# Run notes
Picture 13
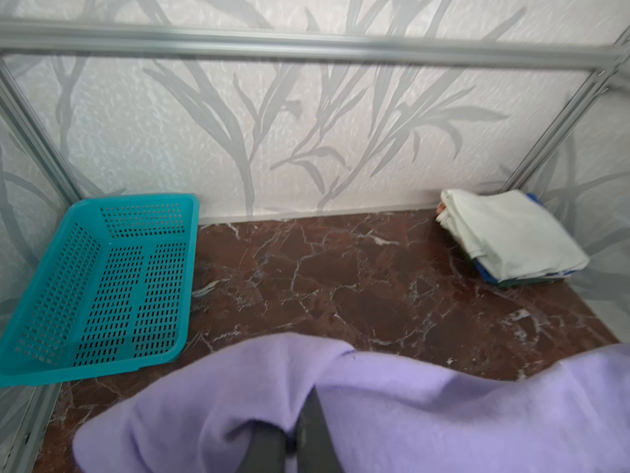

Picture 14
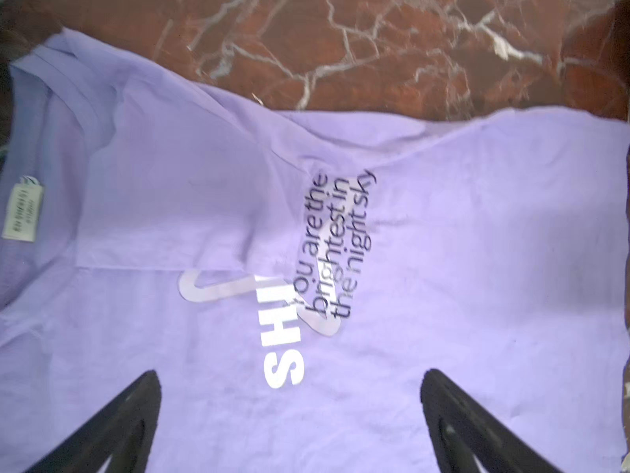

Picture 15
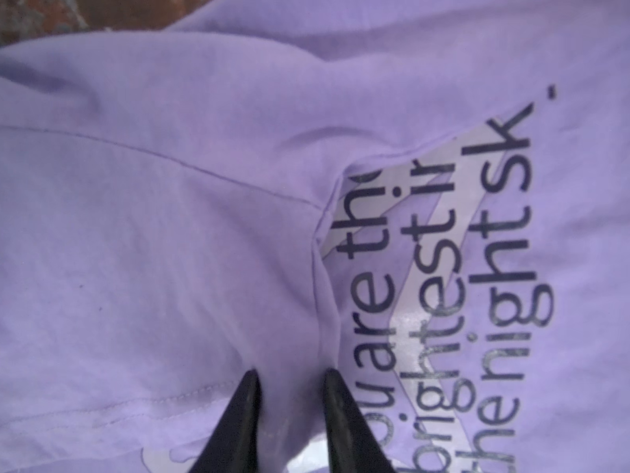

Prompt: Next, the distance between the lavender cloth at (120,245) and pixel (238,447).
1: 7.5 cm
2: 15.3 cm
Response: 1: 7.5 cm

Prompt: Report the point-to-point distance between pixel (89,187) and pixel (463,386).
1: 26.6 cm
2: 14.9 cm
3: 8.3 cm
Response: 2: 14.9 cm

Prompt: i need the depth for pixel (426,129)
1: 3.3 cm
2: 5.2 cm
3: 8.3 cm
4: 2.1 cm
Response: 3: 8.3 cm

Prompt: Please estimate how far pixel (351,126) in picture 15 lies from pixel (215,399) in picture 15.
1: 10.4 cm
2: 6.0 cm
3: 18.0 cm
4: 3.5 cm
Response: 1: 10.4 cm

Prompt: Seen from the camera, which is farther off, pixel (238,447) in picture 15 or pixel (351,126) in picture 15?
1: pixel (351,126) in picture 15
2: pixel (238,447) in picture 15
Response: 1: pixel (351,126) in picture 15

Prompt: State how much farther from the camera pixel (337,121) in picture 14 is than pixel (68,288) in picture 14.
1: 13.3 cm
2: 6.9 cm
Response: 2: 6.9 cm

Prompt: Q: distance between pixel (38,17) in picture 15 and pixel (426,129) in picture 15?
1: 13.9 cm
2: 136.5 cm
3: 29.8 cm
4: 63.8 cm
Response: 1: 13.9 cm

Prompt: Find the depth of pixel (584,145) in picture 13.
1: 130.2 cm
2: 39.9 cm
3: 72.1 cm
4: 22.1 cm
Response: 3: 72.1 cm

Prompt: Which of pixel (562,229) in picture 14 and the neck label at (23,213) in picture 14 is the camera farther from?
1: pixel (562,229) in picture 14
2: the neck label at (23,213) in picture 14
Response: 1: pixel (562,229) in picture 14

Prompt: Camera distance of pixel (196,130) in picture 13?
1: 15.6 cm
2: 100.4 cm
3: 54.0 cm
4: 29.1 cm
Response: 3: 54.0 cm

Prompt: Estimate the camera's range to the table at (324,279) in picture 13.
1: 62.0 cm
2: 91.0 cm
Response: 1: 62.0 cm

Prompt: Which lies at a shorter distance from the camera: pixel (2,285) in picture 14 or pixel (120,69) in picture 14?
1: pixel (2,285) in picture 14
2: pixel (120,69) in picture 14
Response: 1: pixel (2,285) in picture 14

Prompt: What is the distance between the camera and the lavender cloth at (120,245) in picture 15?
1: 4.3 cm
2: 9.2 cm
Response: 2: 9.2 cm

